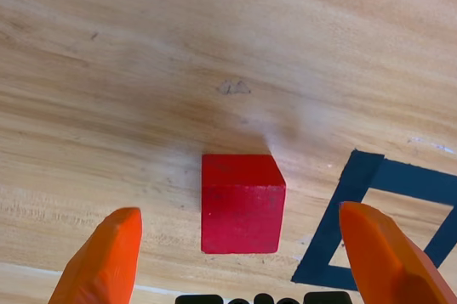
(1) how wide the red cube is?
Solution: 4.0 cm
(2) Estimate depth: the red cube.
Solution: 16.0 cm
